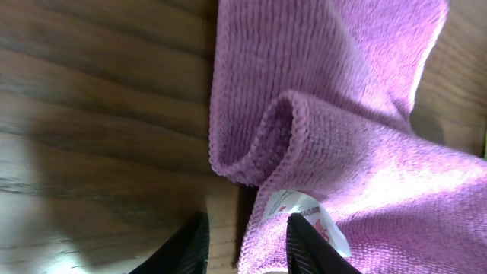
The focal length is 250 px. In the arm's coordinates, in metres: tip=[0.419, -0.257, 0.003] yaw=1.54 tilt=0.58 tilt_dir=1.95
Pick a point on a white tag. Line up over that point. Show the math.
White tag: pixel (288, 202)
Spot straight below the gripper: (243, 224)
Offset right in the image ≈ 0.014 m
Offset up in the image ≈ 0.010 m
Image right, in the arm's axes = (cos(yaw), sin(yaw)) = (cos(1.54), sin(1.54)) = (0.031, 1.000)
Image up, in the arm's axes = (-sin(yaw), cos(yaw)) = (-1.000, 0.031)
Move = offset right · image right + offset up · image up = 0.014 · (0.031, 1.000) + 0.010 · (-1.000, 0.031) = (-0.010, 0.014) m
New position = tip + move = (0.419, -0.257) + (-0.010, 0.014) = (0.409, -0.243) m
Distance to move = √((-0.010)² + 0.014²) = 0.017 m
Already lined up (within 0.02 m)? 0.017 < 0.02, so yes
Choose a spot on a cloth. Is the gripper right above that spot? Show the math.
Cloth: pixel (389, 172)
Spot straight below the gripper: (243, 224)
Offset right in the image ≈ 0.053 m
Offset up in the image ≈ 0.019 m
Image right, in the arm's axes = (cos(yaw), sin(yaw)) = (cos(1.54), sin(1.54)) = (0.031, 1.000)
Image up, in the arm's axes = (-sin(yaw), cos(yaw)) = (-1.000, 0.031)
Move = offset right · image right + offset up · image up = 0.053 · (0.031, 1.000) + 0.019 · (-1.000, 0.031) = (-0.017, 0.054) m
New position = tip + move = (0.419, -0.257) + (-0.017, 0.054) = (0.402, -0.203) m
Distance to move = √((-0.017)² + 0.054²) = 0.057 m
Lined up (within 0.02 m)? 0.057 ≥ 0.02, so no
